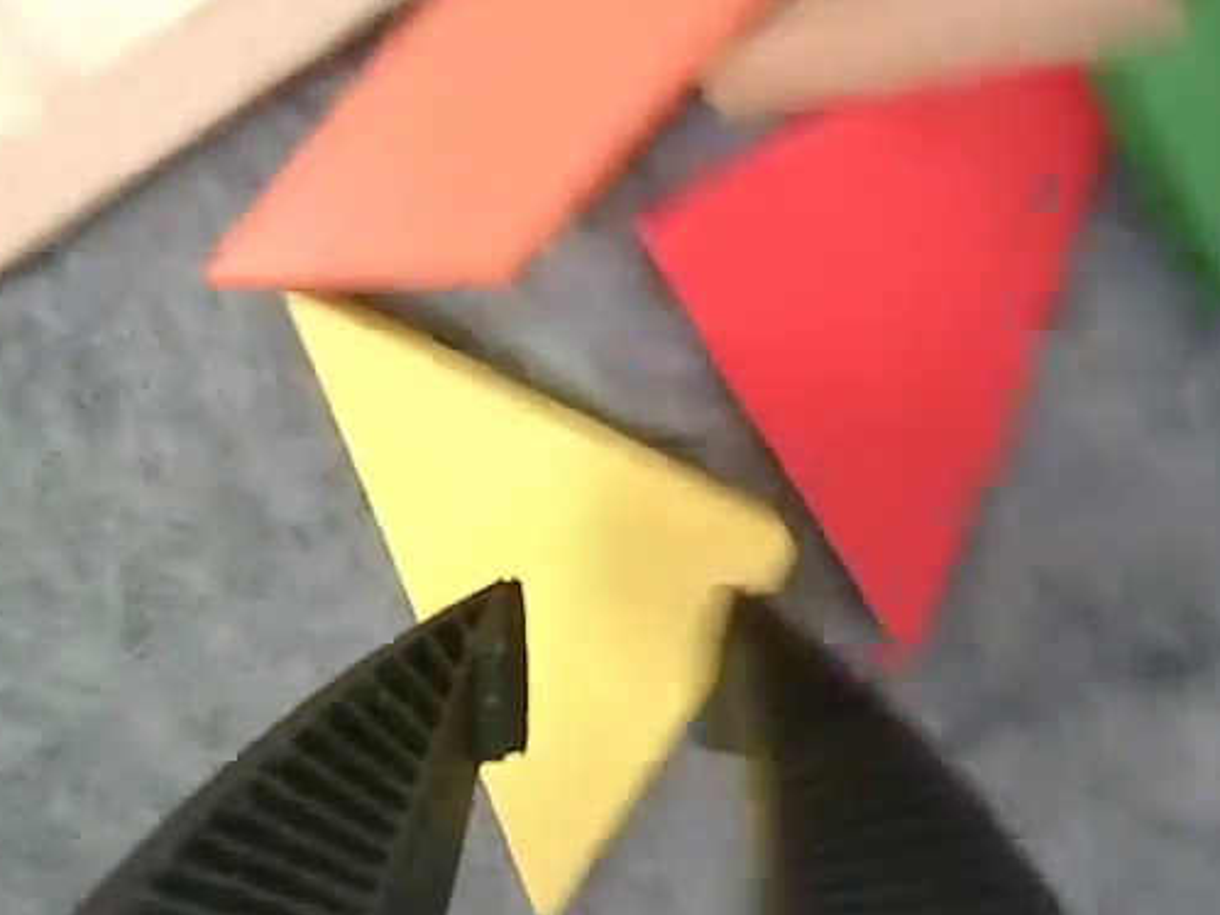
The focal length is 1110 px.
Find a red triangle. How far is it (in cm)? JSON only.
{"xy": [905, 299], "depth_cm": 13.2}
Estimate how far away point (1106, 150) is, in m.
0.13
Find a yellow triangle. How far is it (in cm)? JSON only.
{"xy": [565, 507], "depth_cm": 13.6}
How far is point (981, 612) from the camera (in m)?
0.15
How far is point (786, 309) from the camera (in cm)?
13.1
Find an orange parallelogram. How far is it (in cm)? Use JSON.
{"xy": [504, 106], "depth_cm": 12.3}
